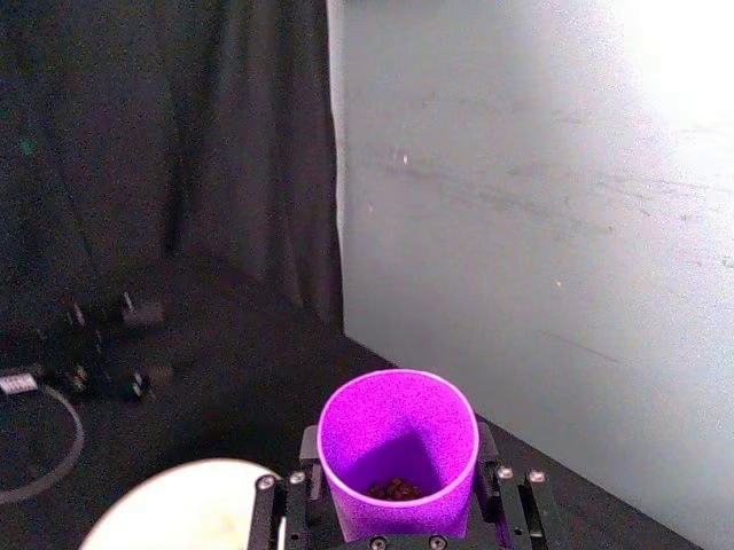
Query: Depth to the spot at [474, 394], please. (Unit: inches) Roughly is fine. Leave out the unit.
Result: 35
Query: Tell me the distance between the camera and the spot at [48, 502]. (Unit: inches) Roughly is fine. Leave out the unit.
Result: 15
Query: Tell me: the spot at [132, 276] or the spot at [237, 418], which is nearer the camera?
Result: spot at [237, 418]
